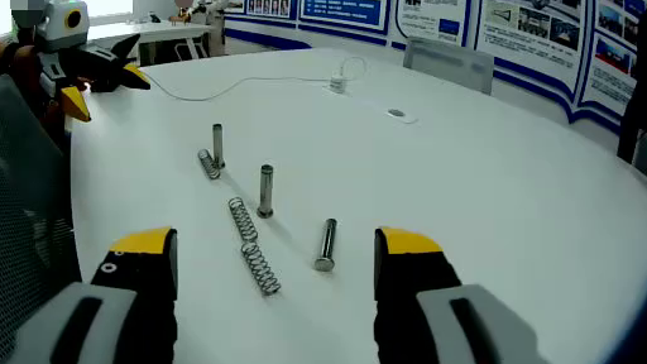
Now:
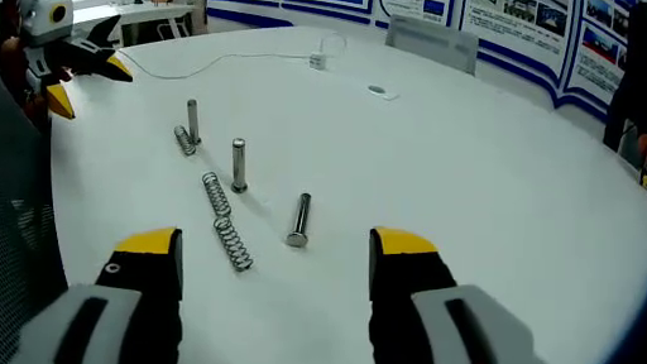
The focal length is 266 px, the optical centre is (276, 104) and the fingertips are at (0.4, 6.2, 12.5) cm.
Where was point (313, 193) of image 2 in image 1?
[338, 218]
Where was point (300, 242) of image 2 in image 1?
[327, 266]
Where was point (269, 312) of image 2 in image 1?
[296, 335]
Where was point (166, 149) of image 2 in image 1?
[190, 172]
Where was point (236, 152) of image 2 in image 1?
[264, 177]
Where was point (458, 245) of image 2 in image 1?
[473, 260]
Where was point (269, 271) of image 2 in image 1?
[296, 296]
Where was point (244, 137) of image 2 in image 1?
[272, 162]
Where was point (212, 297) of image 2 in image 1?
[237, 319]
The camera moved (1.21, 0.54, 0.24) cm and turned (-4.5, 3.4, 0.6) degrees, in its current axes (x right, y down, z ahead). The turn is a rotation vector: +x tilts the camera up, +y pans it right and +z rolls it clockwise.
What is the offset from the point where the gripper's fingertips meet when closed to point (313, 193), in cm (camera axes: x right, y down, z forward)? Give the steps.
Same point in image 1: (338, 218)
Lens distortion: small
With the camera's turn undone = (338, 218) rotated by (4.5, -3.4, -0.6) degrees = (321, 192)
Shift in x = 321 - 313 = 8 px, too small to triangulate
Estimated depth: about 26.5 cm
Right of the camera: about 3.8 cm
Down from the camera: about 9.2 cm
Offset = (right, down, depth) - fingertips = (3.8, 9.2, 26.5) - (0.4, 6.2, 12.5) = (3.4, 3.0, 14.0) cm
If I closed now, would that point be between the fingertips? no
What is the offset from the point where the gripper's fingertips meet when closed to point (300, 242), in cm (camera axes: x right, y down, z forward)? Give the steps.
Same point in image 1: (327, 266)
Lens distortion: too large to triangulate
Estimated depth: about 20.0 cm
Right of the camera: about 1.9 cm
Down from the camera: about 11.4 cm
Offset = (right, down, depth) - fingertips = (1.9, 11.4, 20.0) - (0.4, 6.2, 12.5) = (1.5, 5.2, 7.5) cm
If I closed now, would that point be between the fingertips? no
